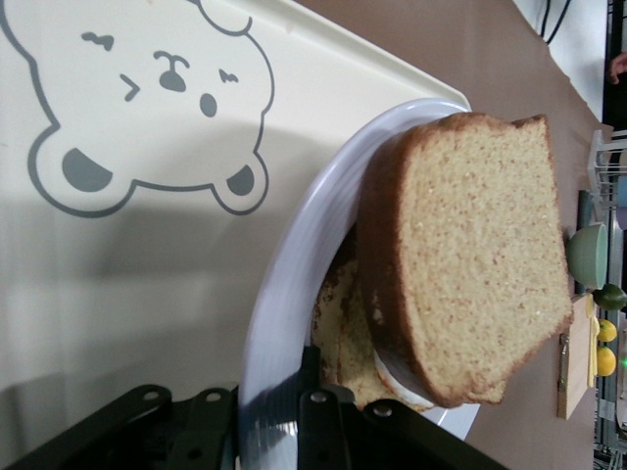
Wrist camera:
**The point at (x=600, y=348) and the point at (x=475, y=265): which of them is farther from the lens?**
the point at (x=600, y=348)

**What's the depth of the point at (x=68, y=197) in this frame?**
13.7 centimeters

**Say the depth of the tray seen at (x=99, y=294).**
14.6 centimeters

